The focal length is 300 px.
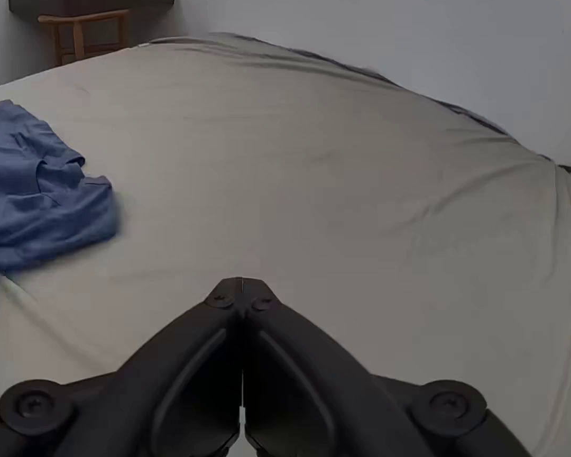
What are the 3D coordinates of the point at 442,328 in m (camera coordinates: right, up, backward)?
(0.183, -0.123, -0.318)

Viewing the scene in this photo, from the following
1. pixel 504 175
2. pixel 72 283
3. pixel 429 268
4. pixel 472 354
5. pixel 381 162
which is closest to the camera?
pixel 72 283

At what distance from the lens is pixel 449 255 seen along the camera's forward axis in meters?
0.404

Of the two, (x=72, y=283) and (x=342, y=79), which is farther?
(x=342, y=79)

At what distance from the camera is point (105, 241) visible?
0.303 metres

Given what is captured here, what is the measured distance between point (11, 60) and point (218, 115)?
1.818m

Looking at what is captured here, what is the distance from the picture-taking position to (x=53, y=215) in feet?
0.894

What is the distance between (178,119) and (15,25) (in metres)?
1.755

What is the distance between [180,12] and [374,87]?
1037mm

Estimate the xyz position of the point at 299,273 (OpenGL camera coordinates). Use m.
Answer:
(0.016, -0.051, -0.340)

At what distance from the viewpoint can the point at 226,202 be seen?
0.392 meters

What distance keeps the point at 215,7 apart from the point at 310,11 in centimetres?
46.6

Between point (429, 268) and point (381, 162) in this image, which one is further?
point (381, 162)

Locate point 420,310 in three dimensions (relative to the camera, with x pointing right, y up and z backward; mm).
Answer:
(158, -102, -332)

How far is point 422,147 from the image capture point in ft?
2.091

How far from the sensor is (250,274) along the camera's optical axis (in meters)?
0.324

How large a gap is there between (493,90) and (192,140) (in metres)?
1.030

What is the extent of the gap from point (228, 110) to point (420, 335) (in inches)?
20.75

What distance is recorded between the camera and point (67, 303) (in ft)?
0.790

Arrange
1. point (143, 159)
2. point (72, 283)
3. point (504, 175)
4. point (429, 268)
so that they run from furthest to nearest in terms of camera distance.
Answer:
point (504, 175), point (143, 159), point (429, 268), point (72, 283)

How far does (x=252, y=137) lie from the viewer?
52.3cm

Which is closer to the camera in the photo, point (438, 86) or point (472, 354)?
point (472, 354)

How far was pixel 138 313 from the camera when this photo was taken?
0.261 metres
